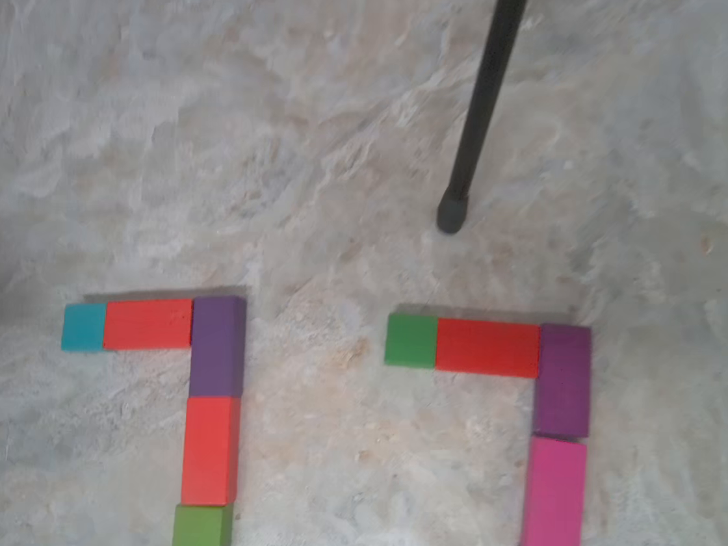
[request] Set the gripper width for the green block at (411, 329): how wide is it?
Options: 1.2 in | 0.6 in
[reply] 1.2 in
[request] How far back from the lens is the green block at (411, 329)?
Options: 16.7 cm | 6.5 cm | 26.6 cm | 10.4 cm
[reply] 26.6 cm
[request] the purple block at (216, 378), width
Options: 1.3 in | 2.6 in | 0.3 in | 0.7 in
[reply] 1.3 in
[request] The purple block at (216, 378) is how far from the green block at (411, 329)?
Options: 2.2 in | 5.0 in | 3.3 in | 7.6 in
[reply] 5.0 in
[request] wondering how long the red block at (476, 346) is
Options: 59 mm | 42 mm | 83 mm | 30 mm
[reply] 59 mm
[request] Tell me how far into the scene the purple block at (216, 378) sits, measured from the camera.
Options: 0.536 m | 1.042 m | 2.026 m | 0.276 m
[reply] 0.276 m
